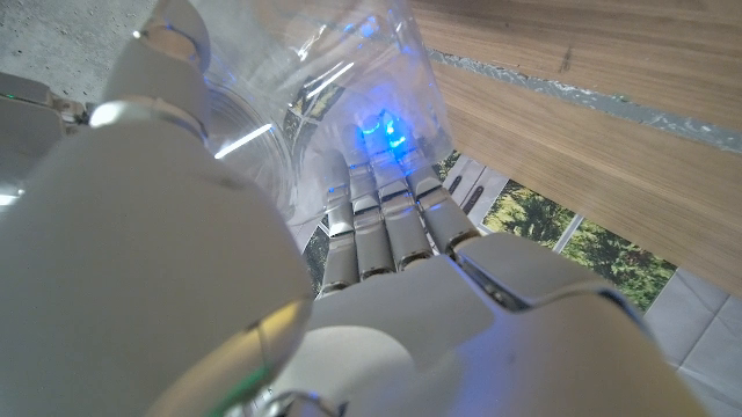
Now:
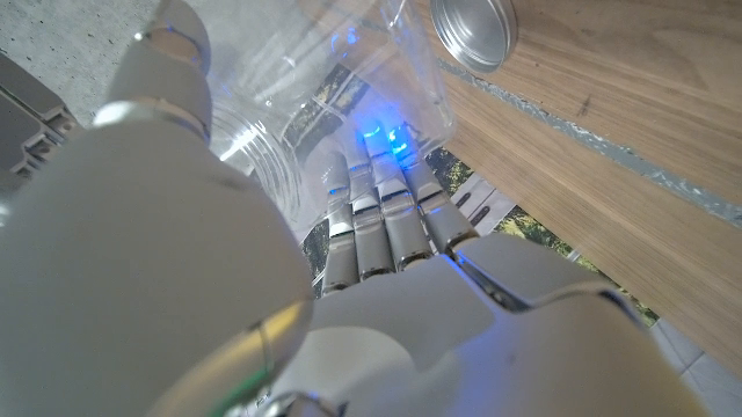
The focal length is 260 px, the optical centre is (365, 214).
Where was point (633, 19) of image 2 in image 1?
out of view
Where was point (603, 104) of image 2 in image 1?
[586, 53]
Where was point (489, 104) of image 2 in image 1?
[464, 80]
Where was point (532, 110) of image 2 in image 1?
[510, 76]
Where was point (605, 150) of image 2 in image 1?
[595, 103]
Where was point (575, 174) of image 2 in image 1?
[566, 135]
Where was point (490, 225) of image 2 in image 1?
[487, 204]
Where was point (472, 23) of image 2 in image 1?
out of view
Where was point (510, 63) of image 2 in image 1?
[478, 29]
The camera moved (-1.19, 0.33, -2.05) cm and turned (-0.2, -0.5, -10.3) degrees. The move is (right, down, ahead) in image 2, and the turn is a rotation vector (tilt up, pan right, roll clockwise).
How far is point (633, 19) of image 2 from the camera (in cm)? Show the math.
In image 1: out of view, so can't triangulate
Estimated depth ≈ 13.6 cm
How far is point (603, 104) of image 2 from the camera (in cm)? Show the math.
In image 1: (586, 53)
Lens distortion: small, but non-square pixels can throw off triangulation
Estimated depth ≈ 18.6 cm
